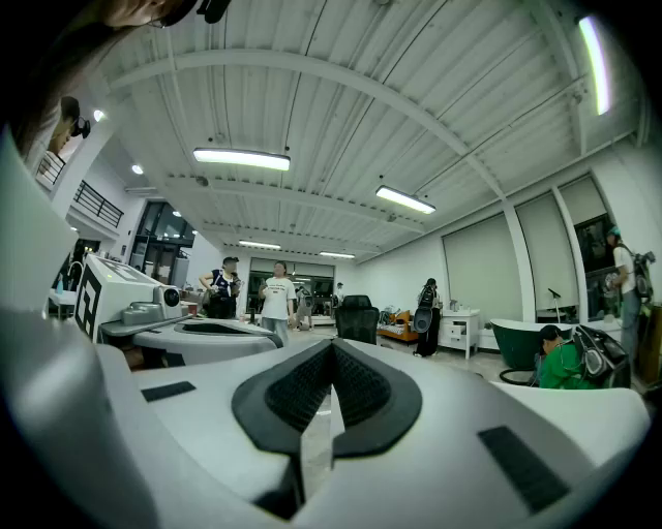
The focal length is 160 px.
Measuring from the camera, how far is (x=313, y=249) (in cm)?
519.3

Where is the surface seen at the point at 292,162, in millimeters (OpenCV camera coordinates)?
(-584, -1459, 1985)

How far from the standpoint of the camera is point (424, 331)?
2369 mm

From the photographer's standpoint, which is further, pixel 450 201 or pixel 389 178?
pixel 450 201

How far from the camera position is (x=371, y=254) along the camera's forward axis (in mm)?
5733

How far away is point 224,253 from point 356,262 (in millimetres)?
5080

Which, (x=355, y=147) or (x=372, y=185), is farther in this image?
(x=372, y=185)

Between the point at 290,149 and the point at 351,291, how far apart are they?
4933 millimetres

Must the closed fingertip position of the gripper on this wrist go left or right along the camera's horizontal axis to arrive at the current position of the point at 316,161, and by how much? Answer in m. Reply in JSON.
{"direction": "left", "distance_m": 0.231}

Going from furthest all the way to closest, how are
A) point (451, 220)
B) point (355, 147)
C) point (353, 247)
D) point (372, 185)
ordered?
1. point (353, 247)
2. point (451, 220)
3. point (372, 185)
4. point (355, 147)

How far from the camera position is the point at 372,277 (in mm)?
5797

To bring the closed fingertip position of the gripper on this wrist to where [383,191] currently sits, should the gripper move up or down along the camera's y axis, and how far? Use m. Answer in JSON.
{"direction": "up", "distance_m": 1.093}

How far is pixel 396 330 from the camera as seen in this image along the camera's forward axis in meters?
3.573

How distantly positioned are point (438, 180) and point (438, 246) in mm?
1878

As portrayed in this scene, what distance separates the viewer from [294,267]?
5.130 metres

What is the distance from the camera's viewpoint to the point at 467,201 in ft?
8.140

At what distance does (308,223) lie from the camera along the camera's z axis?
3869 millimetres

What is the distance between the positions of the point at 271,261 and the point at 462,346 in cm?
583.2

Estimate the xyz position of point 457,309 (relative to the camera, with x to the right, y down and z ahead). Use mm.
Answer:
(2536, 925, 2627)

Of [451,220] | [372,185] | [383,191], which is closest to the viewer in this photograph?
[383,191]

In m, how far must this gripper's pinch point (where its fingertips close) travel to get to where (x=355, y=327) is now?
1.760

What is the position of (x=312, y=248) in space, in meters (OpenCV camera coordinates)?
(-0.666, -0.521, 5.173)

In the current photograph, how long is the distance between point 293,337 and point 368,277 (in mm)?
3445

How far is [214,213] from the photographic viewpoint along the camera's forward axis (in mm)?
3261

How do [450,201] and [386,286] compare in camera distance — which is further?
[386,286]

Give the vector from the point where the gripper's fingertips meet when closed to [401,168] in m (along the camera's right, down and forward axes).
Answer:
(1.028, -1.466, 1.898)

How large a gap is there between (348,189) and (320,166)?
68.3cm
